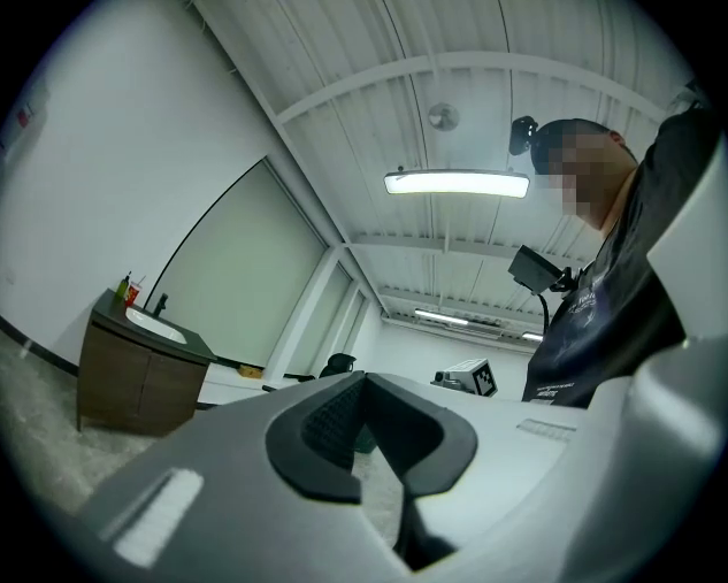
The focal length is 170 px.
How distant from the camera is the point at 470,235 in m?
1.874

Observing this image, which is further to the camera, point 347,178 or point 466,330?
point 466,330

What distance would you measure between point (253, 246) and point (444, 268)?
2.663 m

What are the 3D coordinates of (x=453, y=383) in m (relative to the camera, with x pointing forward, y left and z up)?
(0.260, -0.155, -0.159)

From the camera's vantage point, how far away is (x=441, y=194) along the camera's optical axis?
1580mm

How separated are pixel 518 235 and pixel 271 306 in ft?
9.935

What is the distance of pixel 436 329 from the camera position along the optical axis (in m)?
4.127

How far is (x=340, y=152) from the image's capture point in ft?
4.877

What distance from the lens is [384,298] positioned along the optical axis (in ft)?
14.116

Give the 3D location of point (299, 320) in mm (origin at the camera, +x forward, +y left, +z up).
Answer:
(2211, 857, -386)

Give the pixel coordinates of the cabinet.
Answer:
(131, 382)

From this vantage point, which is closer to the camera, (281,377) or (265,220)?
(265,220)

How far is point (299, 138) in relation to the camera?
135.0 cm

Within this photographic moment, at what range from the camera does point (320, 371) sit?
2.782 meters

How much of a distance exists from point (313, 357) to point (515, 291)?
364.4cm

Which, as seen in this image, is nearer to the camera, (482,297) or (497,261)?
(497,261)

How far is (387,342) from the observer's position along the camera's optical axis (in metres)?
4.528

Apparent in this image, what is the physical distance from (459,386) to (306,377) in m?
2.934
